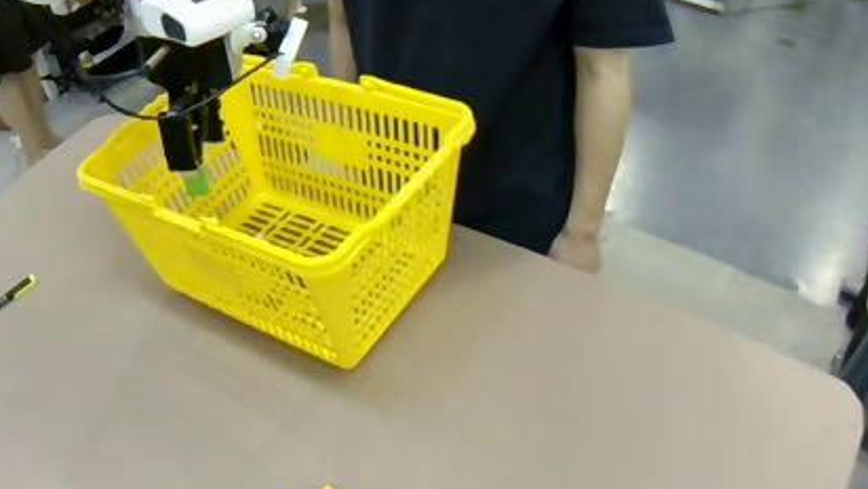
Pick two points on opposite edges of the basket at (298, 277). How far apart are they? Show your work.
Real span ≈ 27.4 cm
Edges: (218, 308), (324, 78)
Span in pixels = sqrt((324 - 218)^2 + (308 - 78)^2) = 253 px
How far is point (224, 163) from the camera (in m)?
0.91
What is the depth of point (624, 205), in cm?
220.6
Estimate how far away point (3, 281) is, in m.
0.97
